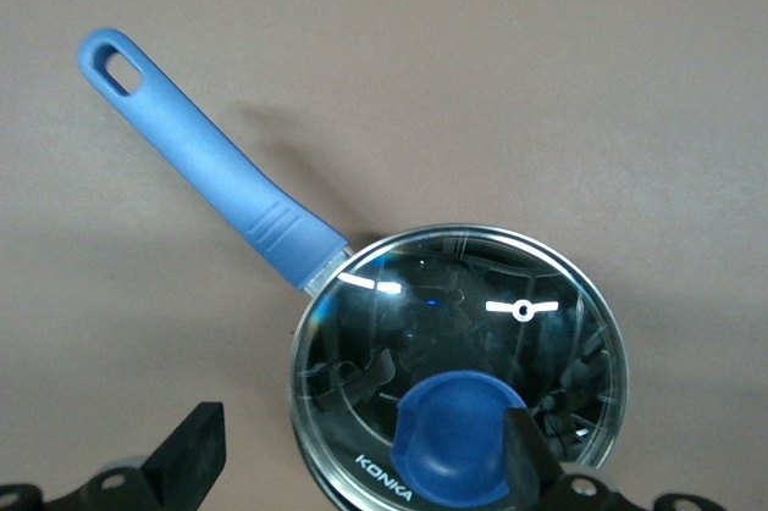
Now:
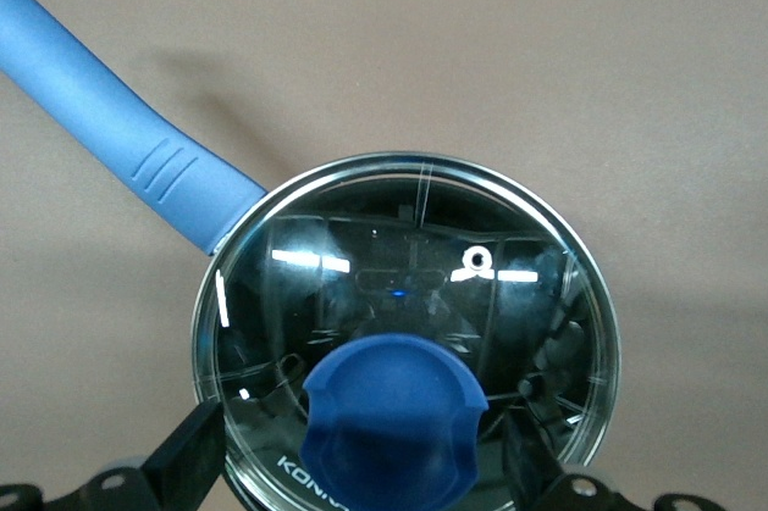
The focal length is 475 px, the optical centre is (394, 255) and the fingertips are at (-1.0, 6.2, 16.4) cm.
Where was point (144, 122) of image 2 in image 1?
[262, 188]
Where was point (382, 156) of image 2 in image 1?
[439, 227]
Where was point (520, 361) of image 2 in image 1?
[545, 380]
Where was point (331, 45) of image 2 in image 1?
[382, 102]
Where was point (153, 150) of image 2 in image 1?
[267, 211]
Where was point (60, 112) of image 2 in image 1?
[197, 180]
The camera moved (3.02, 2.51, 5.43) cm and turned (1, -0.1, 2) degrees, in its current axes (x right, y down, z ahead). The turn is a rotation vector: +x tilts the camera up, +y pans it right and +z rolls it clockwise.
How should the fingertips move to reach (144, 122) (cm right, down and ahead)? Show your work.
Match in image 1: (262, 188)
Lens distortion: small
With the camera's turn undone = (262, 188) rotated by (-1, 0.1, -2) degrees = (261, 201)
Disparity in x = 261 - 144 = 117 px
Pixels from centre = 261 - 394 = -133 px
Depth = (focal length * move right - pixels from centre * move ahead) / disparity = (475 * 3.02 - (-133) * 5.43) / 117 = (1434.5 - (-722.19)) / 117 = 2156.69 / 117 = 18.4 cm
Right of the camera = (x - centre x) * depth / focal length = (144 - 394) * 18.4 / 475 = -9.7 cm
Down from the camera = (y - centre y) * depth / focal length = (122 - 255) * 18.4 / 475 = -5.2 cm
Offset = (right, down, depth) - fingertips = (-9.7, -5.2, 18.4) - (-1.0, 6.2, 16.4) = (-8.7, -11.4, 2.0) cm
Would closing now pinch that exact spot? no
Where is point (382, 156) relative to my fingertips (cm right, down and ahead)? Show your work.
Match in image 1: (439, 227)
Lens distortion: small
With the camera's turn undone = (439, 227) rotated by (-1, 0.1, -2) degrees = (439, 234)
Disparity in y = 234 - 156 = 78 px
Pixels from centre = 234 - 255 = -21 px
Depth = (focal length * move down - pixels from centre * move ahead) / disparity = (475 * 2.51 - (-21) * 5.43) / 78 = (1192.25 - (-114.03)) / 78 = 1306.28 / 78 = 16.7 cm
Right of the camera = (x - centre x) * depth / focal length = (382 - 394) * 16.7 / 475 = -0.4 cm
Down from the camera = (y - centre y) * depth / focal length = (156 - 255) * 16.7 / 475 = -3.5 cm
Offset = (right, down, depth) - fingertips = (-0.4, -3.5, 16.7) - (-1.0, 6.2, 16.4) = (0.6, -9.7, 0.3) cm
Would closing now pinch that exact spot? no
